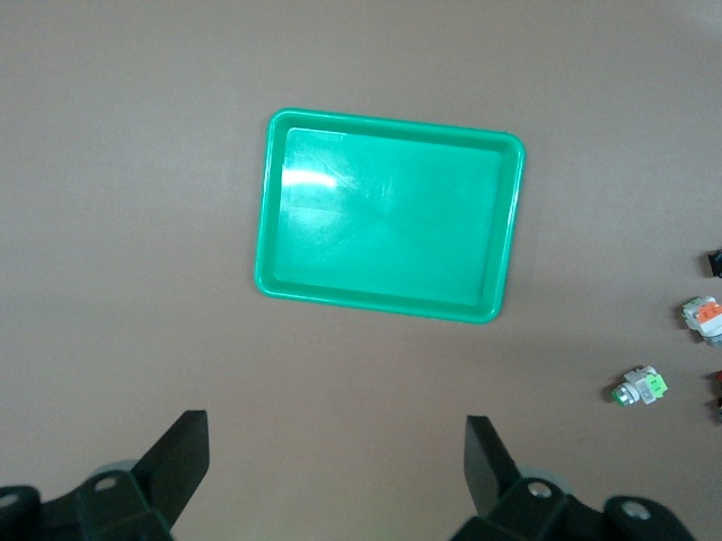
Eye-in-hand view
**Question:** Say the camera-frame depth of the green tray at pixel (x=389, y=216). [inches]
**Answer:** 24 in.

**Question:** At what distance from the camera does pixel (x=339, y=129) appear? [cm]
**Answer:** 59 cm.

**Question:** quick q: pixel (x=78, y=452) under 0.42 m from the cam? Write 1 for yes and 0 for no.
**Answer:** 0

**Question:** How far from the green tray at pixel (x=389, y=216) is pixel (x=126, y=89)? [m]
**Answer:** 0.40 m.

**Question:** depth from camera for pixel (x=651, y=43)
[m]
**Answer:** 0.56 m.

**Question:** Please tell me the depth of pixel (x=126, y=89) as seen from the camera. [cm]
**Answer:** 60 cm.

